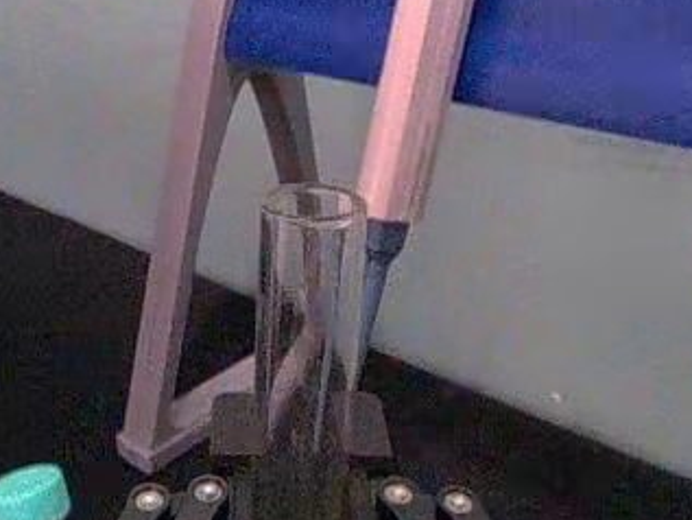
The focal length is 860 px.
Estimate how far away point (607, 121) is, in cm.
28.8
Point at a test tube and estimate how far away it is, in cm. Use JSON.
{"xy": [313, 221], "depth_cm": 12.7}
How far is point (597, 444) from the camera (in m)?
0.45
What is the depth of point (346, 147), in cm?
52.9
